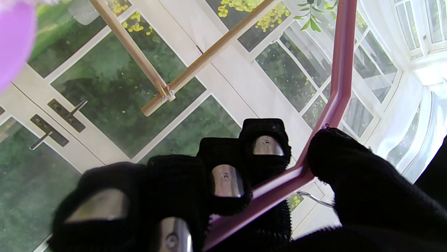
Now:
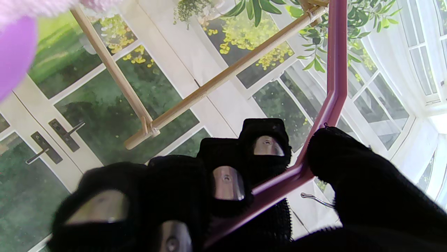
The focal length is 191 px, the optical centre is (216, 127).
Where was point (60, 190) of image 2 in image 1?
[72, 173]
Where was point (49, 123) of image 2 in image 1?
[48, 104]
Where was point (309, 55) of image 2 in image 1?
[305, 15]
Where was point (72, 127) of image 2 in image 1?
[74, 106]
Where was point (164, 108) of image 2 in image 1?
[169, 78]
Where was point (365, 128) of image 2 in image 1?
[360, 84]
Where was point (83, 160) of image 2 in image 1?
[91, 139]
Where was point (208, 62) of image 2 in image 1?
[208, 27]
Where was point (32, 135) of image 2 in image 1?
[31, 119]
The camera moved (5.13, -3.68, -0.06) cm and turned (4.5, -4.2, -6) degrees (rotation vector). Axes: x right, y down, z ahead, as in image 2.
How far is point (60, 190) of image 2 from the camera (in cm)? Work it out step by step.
Match in image 1: (72, 173)
Lens distortion: small
With the camera's turn undone = (72, 173) rotated by (-4.5, 4.2, 6) degrees = (86, 172)
Parallax in x = 86 − 60 = 26 px
Pixels from centre = 86 − 216 = -130 px
Depth = (focal length × move right − pixels from centre × move ahead) ÷ parallax = (191 × 5.13 − (-130) × (-0.06)) ÷ 26 = (979.83 − 7.8) ÷ 26 = 972.03 ÷ 26 = 37.4 cm
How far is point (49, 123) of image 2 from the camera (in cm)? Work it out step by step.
Match in image 1: (48, 104)
Lens distortion: small
With the camera's turn undone = (48, 104) rotated by (-4.5, 4.2, 6) degrees = (75, 104)
Parallax in x = 75 − 49 = 26 px
Pixels from centre = 75 − 216 = -141 px
Depth = (focal length × move right − pixels from centre × move ahead) ÷ parallax = (191 × 5.13 − (-141) × (-0.06)) ÷ 26 = (979.83 − 8.46) ÷ 26 = 971.37 ÷ 26 = 37.4 cm
